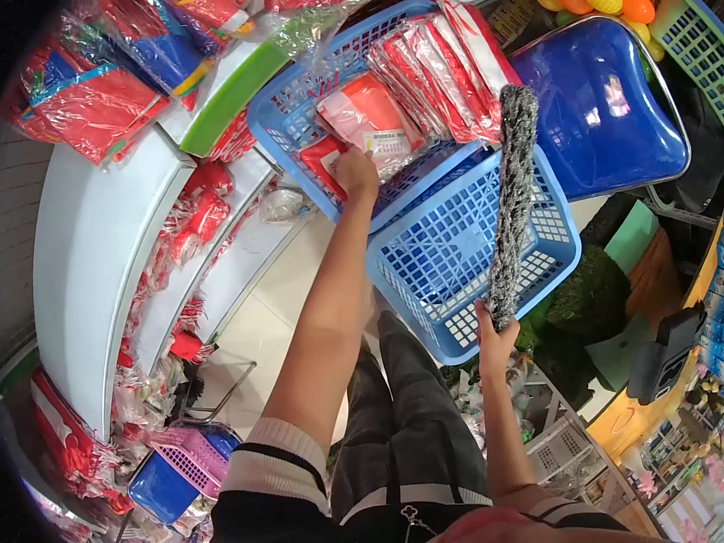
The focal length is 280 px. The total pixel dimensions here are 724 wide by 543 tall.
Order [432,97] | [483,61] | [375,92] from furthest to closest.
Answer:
[375,92]
[432,97]
[483,61]

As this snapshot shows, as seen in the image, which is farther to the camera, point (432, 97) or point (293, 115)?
point (293, 115)

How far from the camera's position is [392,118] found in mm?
497

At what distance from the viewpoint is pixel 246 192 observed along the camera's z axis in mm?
563

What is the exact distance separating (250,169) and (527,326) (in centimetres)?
123.1

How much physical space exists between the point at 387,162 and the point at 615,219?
129.1 cm

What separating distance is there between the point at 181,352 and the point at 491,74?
54.27 inches

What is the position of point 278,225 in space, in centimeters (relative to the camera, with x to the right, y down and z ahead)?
(-27.7, -14.9, 88.3)

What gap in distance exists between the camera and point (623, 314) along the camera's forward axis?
86.9cm

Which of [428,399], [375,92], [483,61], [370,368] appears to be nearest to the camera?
[483,61]

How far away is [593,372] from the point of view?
998 mm

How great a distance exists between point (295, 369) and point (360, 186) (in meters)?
0.287

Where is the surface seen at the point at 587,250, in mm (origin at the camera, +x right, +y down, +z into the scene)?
(1000, -98, 940)

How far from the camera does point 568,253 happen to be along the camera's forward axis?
503 millimetres

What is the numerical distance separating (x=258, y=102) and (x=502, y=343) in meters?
0.528

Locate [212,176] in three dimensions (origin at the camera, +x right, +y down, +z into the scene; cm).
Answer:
(-32.8, -20.2, 51.4)

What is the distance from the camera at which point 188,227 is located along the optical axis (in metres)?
0.477

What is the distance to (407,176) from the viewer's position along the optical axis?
1.747 feet

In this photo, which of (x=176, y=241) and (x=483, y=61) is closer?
(x=483, y=61)

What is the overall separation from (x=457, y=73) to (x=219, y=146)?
426 mm

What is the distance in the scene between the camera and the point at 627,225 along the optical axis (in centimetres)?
89.4

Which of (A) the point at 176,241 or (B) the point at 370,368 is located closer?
(A) the point at 176,241

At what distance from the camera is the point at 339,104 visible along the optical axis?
0.461 meters
